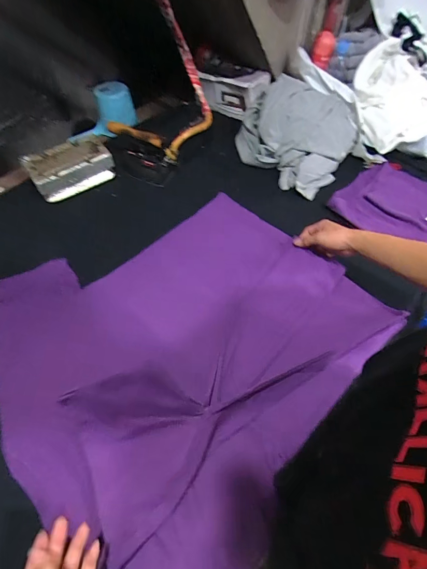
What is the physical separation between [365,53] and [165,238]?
2.792 feet

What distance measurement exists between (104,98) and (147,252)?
61.9 centimetres

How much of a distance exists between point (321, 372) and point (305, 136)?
25.71 inches

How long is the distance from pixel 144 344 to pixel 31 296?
29.8cm

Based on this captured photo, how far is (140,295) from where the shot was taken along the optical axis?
26.99 inches

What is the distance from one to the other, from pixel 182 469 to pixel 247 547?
160 millimetres

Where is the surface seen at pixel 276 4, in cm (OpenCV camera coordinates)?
(13.9, -61.7, 71.0)

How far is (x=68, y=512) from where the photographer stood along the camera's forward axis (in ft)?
1.621

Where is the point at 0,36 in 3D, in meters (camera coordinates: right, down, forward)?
(-0.669, -0.778, 1.008)

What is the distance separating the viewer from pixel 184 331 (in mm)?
661

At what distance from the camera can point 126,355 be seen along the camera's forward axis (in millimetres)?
630

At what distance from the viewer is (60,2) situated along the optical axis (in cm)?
95.7

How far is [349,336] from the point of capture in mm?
648

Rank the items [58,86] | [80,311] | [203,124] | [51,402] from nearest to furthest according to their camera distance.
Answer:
[51,402], [80,311], [203,124], [58,86]

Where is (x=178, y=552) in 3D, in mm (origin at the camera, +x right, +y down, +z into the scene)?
(-54, 411, 493)

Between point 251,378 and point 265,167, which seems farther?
point 265,167

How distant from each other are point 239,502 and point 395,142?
980 mm

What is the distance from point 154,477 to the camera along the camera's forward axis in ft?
1.647

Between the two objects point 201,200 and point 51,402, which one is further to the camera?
point 201,200

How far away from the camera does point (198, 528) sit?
1.683ft

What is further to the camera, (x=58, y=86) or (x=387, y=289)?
(x=58, y=86)

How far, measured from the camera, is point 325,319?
66.9 cm

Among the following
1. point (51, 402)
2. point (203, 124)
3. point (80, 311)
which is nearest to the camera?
point (51, 402)
